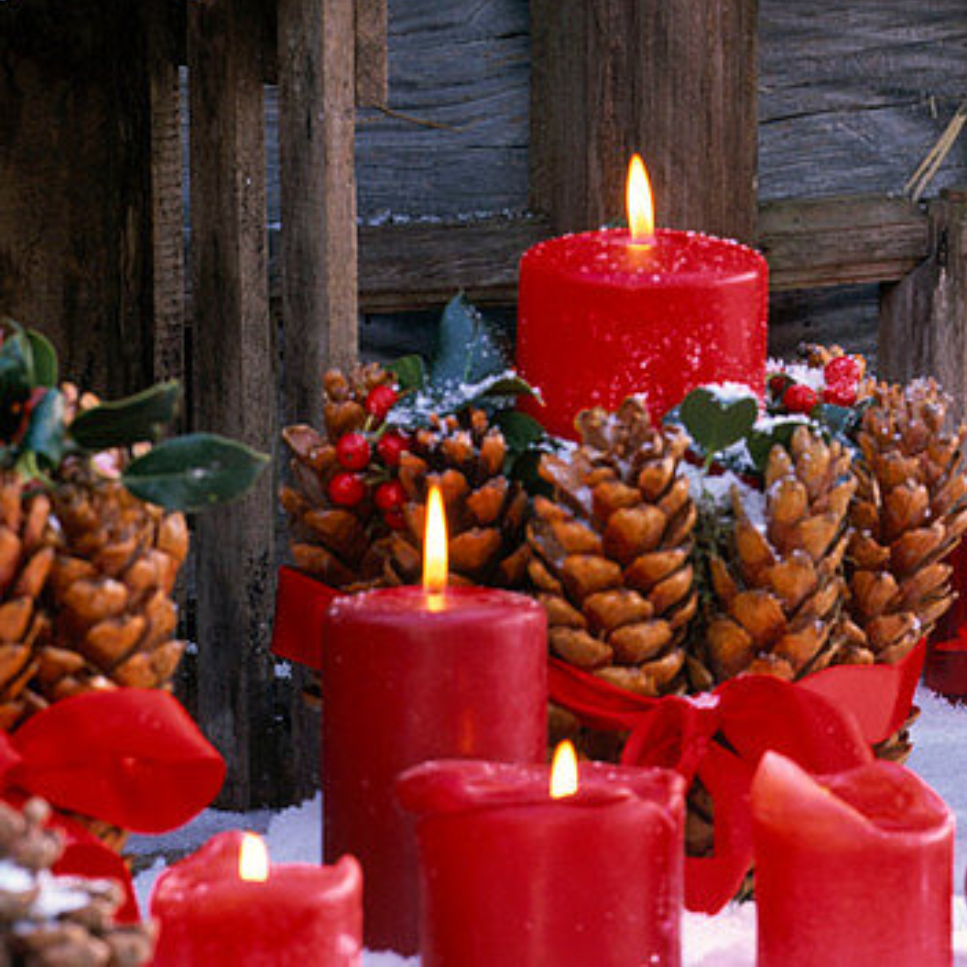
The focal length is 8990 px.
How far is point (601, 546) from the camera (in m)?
2.944
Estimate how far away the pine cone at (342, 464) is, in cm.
298.7
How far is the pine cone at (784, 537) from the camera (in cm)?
295.7
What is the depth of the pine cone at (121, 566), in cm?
283.8
